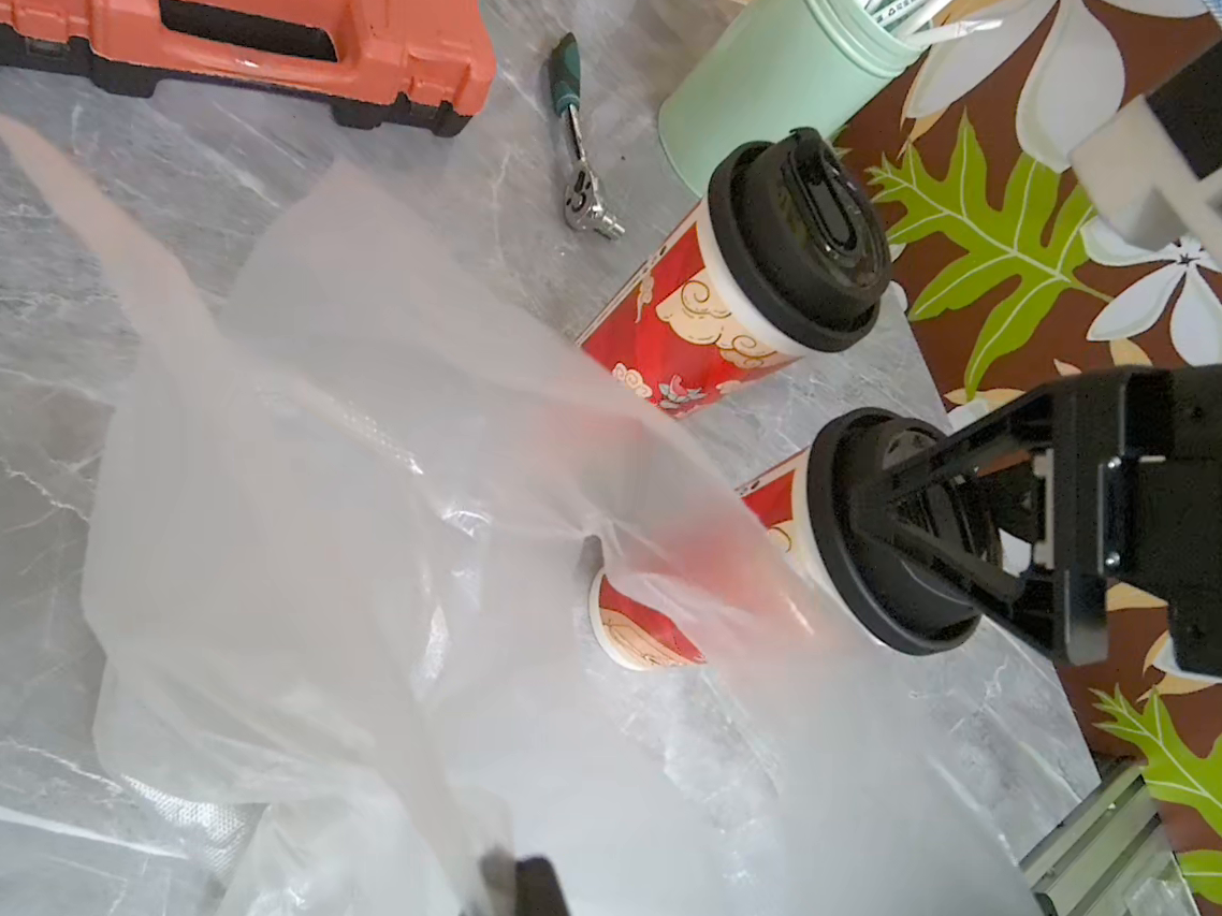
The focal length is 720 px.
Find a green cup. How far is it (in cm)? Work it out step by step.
Pixel: (803, 56)
Edge pixels: (729, 25), (835, 137)
Size in pixels = √((835 − 729)² + (137 − 25)²) = 154 px
True size ≈ 10.3 cm
Depth = focal length × true size / size in pixels = 720 × 10.3 / 154 = 48.2 cm
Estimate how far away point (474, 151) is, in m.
0.463
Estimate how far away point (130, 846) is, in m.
0.269
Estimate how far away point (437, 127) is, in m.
0.440
